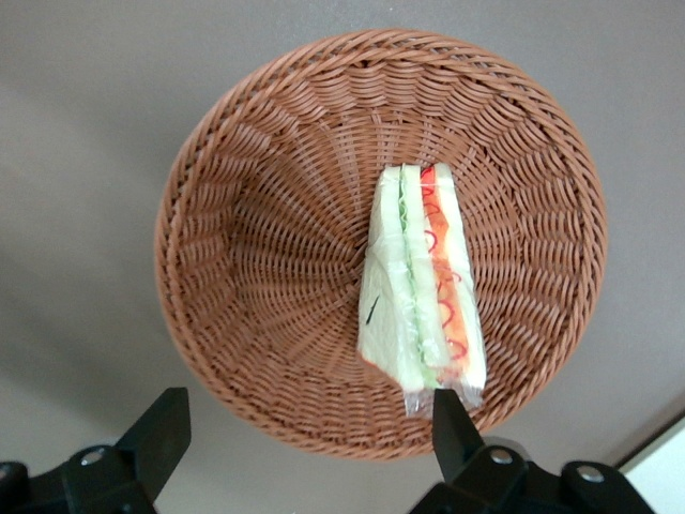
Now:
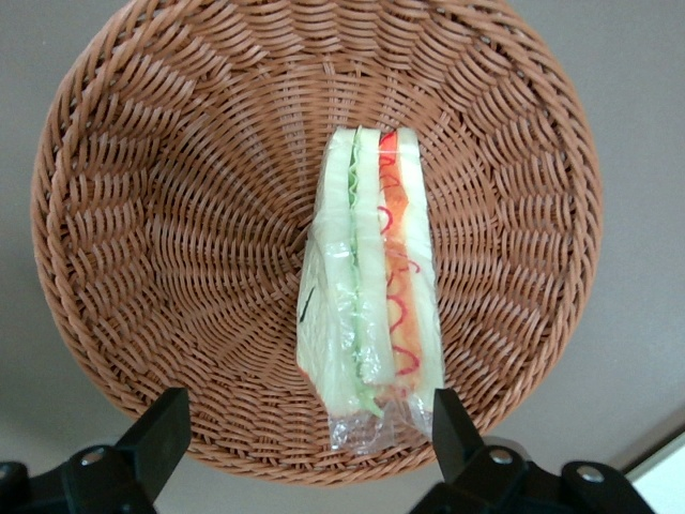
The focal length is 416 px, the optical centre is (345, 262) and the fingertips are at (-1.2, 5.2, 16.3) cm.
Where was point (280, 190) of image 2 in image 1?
[340, 217]
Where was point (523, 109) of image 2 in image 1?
[537, 145]
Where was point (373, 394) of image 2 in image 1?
[434, 375]
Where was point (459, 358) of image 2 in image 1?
[492, 349]
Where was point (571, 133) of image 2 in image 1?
[576, 164]
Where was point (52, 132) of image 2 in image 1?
[173, 186]
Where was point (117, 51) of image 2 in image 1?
[223, 124]
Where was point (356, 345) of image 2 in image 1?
[419, 339]
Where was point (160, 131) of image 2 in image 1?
[243, 176]
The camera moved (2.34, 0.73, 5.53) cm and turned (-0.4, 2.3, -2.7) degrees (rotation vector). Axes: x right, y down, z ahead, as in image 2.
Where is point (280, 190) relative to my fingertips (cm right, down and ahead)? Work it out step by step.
In image 1: (340, 217)
Lens distortion: small
Corrected for the turn = (340, 217) rotated by (0.4, -2.3, 2.7) degrees = (325, 213)
Shift in x = 325 - 280 = 45 px
Pixels from centre = 325 - 345 = -20 px
Depth = (focal length * move right - pixels from centre * move ahead) / shift = (416 * 2.34 - (-20) * 5.53) / 45 = (973.44 - (-110.6)) / 45 = 1084.04 / 45 = 24.1 cm
Right of the camera = (x - centre x) * depth / focal length = (280 - 345) * 24.1 / 416 = -3.8 cm
Down from the camera = (y - centre y) * depth / focal length = (190 - 262) * 24.1 / 416 = -4.2 cm
From the fingertips = (right, down, depth) - fingertips = (-3.8, -4.2, 24.1) - (-1.2, 5.2, 16.3) = (-2.6, -9.4, 7.8) cm
If I closed now, would that point be between the fingertips? no
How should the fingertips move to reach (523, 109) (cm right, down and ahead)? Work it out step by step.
In image 1: (537, 145)
Lens distortion: small
Corrected for the turn = (537, 145) rotated by (0.4, -2.3, 2.7) degrees = (523, 153)
Shift in y = 153 - 109 = 44 px
Pixels from centre = 153 - 262 = -109 px
Depth = (focal length * move down - pixels from centre * move ahead) / shift = (416 * 0.73 - (-109) * 5.53) / 44 = (303.68 - (-602.77)) / 44 = 906.45 / 44 = 20.6 cm
Right of the camera = (x - centre x) * depth / focal length = (523 - 345) * 20.6 / 416 = 8.8 cm
Down from the camera = (y - centre y) * depth / focal length = (109 - 262) * 20.6 / 416 = -7.6 cm
From the fingertips = (right, down, depth) - fingertips = (8.8, -7.6, 20.6) - (-1.2, 5.2, 16.3) = (10.0, -12.8, 4.3) cm
If I closed now, would that point be between the fingertips? no
